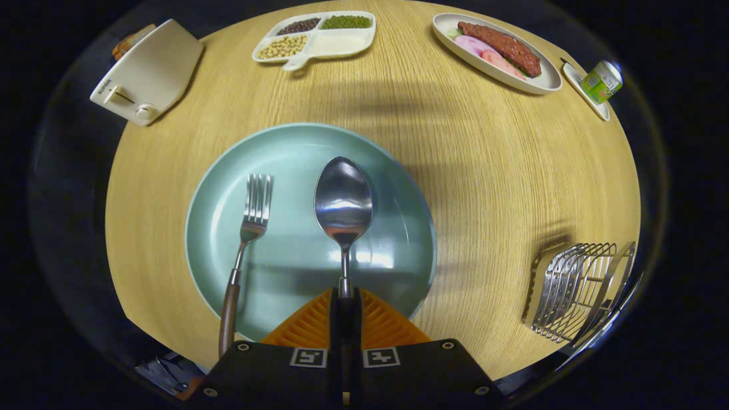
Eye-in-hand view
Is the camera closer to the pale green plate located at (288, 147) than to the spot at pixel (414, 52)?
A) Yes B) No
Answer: A)
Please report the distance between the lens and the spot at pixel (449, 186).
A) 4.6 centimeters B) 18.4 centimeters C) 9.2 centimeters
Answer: B)
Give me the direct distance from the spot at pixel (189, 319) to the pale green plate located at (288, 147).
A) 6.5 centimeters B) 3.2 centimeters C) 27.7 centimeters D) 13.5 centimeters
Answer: C)
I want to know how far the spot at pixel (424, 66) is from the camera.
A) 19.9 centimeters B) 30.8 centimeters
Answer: A)
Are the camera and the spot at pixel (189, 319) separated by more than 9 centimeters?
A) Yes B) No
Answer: A)
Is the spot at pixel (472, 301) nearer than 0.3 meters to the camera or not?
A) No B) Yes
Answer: B)
